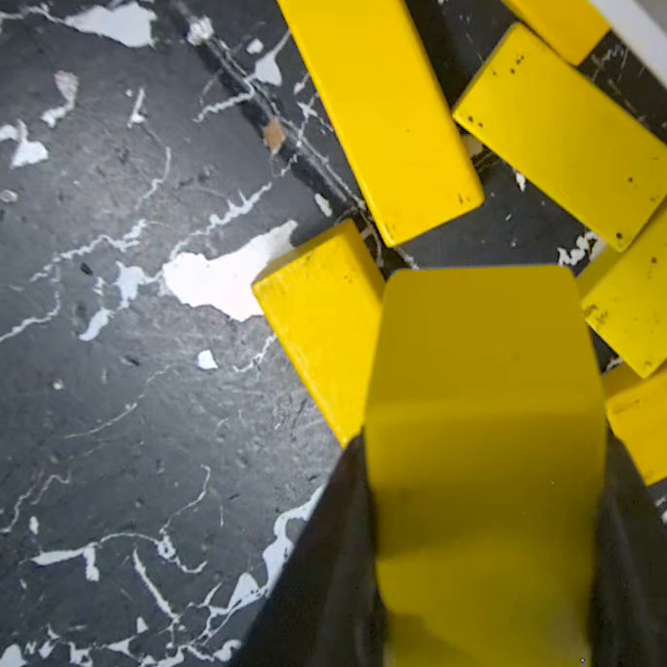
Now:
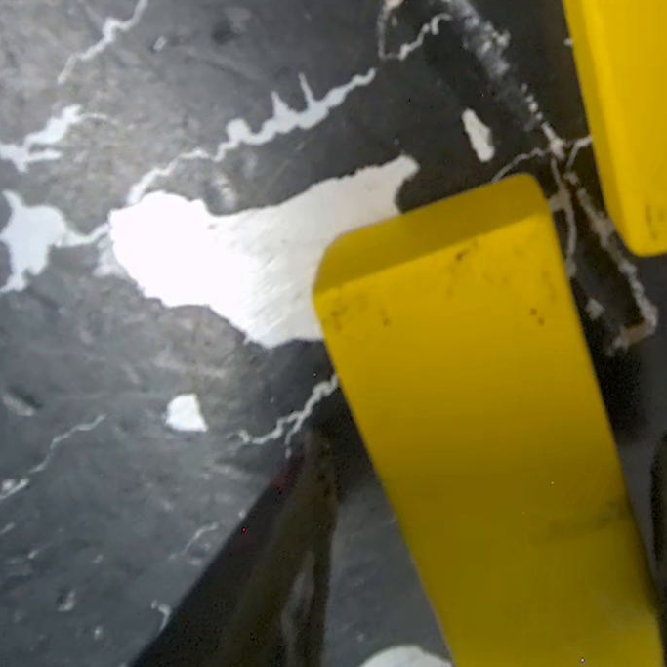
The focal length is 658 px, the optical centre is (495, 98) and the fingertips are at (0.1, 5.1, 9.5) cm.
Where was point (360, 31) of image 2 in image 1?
[262, 167]
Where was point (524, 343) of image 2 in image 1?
[344, 293]
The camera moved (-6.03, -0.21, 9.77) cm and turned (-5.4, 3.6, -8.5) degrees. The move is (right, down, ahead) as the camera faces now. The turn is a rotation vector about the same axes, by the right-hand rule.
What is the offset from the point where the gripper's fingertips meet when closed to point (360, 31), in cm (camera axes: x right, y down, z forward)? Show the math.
Match in image 1: (262, 167)
Lens distortion: small
Corrected for the turn = (262, 167) rotated by (5.4, -3.6, 8.5) degrees = (212, 67)
Disparity in x = 212 - 360 = -148 px
Pixels from centre = 212 - 495 = -283 px
Depth = (focal length · move right - pixels from centre · move ahead) / disparity = (658 · (-6.03) - (-283) · 9.77) / (-148) = (-3967.74 - (-2764.91)) / (-148) = -1202.83 / (-148) = 8.1 cm
Right of the camera = (x - centre x) · depth / focal length = (360 - 495) · 8.1 / 658 = -1.7 cm
Down from the camera = (y - centre y) · depth / focal length = (31 - 98) · 8.1 / 658 = -0.8 cm
Offset = (right, down, depth) - fingertips = (-1.7, -0.8, 8.1) - (0.1, 5.1, 9.5) = (-1.8, -5.9, -1.4) cm
Would the fingertips close on that exact spot? no
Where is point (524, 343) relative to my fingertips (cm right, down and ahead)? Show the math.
Match in image 1: (344, 293)
Lens distortion: small
Corrected for the turn = (344, 293) rotated by (5.4, -3.6, 8.5) degrees = (281, 203)
Disparity in x = 281 - 524 = -243 px
Pixels from centre = 281 - 495 = -214 px
Depth = (focal length · move right - pixels from centre · move ahead) / disparity = (658 · (-6.03) - (-214) · 9.77) / (-243) = (-3967.74 - (-2090.78)) / (-243) = -1876.96 / (-243) = 7.7 cm
Right of the camera ≈ 0.4 cm
Down from the camera ≈ 2.7 cm
Offset = (right, down, depth) - fingertips = (0.4, 2.7, 7.7) - (0.1, 5.1, 9.5) = (0.3, -2.4, -1.8) cm
Would the fingertips close on that exact spot? no
